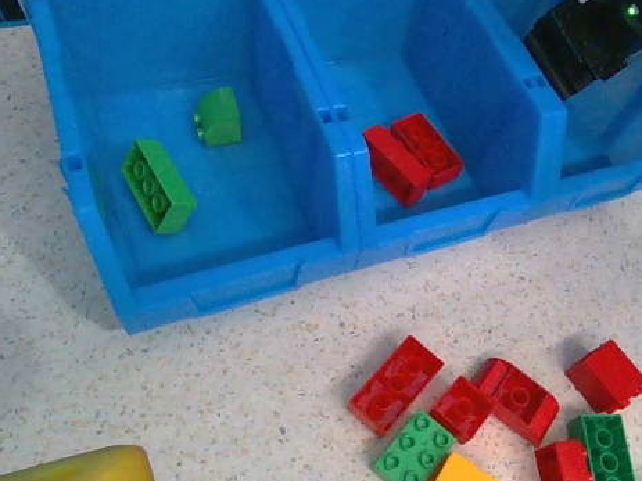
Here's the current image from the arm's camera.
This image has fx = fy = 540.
Which way must the red bricks at (412, 158) move to reach the blue tray at (232, 287), left or right?
(A) left (B) right
Answer: A
Assuming the camera doesn't move, which way should the green bricks at (160, 186) be pushed sideways so it sits in the horizontal centre of the image?
(A) left (B) right
Answer: B
Against the blue tray at (232, 287), is the green bricks at (160, 186) down or up in the picture?
(A) up (B) down
Answer: A
Up or down in the image: which way must the blue tray at (232, 287) move to reach the red bricks at (412, 158)?
(A) down (B) up
Answer: B
